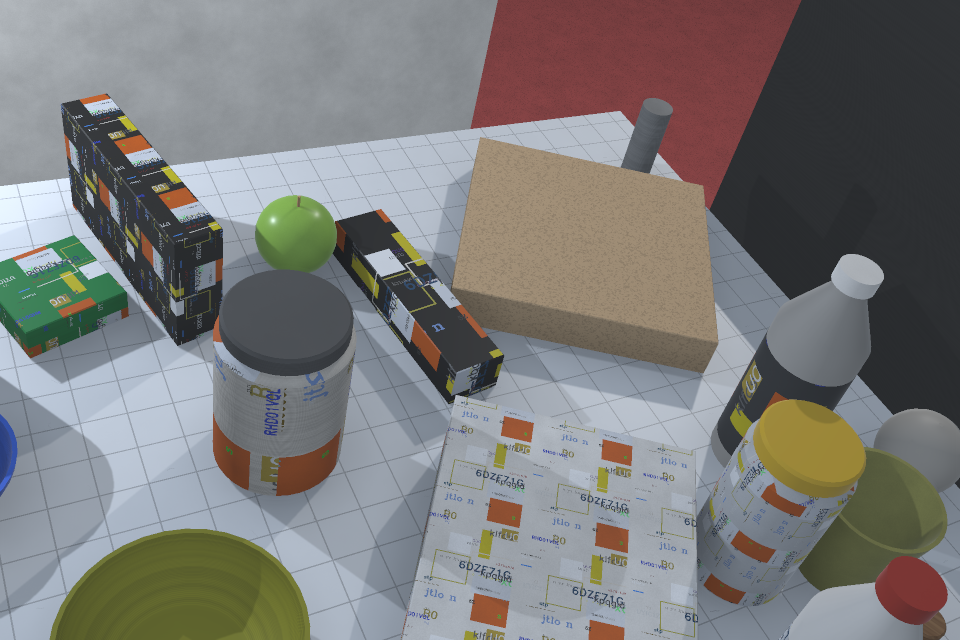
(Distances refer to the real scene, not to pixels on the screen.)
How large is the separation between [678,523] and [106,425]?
0.394 m

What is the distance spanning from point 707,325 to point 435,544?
1.107 feet

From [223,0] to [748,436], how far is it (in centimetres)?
83.3

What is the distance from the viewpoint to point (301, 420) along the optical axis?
629 mm

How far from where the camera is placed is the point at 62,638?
0.559m

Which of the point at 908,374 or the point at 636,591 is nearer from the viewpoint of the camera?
the point at 636,591

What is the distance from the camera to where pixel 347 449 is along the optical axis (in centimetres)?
72.5

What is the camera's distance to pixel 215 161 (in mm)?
927

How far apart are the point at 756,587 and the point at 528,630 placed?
0.179 metres

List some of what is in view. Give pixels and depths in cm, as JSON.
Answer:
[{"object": "box", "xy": [587, 256], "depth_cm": 86.9}]

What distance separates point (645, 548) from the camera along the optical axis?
636 mm

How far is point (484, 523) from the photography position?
62.6cm

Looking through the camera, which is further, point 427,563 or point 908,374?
point 908,374

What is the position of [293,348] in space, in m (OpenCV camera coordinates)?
(-0.111, 0.017, 0.600)

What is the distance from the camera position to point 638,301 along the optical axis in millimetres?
840

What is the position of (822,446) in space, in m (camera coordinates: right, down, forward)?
(0.209, 0.077, 0.616)

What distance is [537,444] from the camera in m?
0.679

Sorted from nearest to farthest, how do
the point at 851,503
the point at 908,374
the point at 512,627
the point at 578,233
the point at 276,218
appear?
the point at 512,627
the point at 851,503
the point at 276,218
the point at 578,233
the point at 908,374
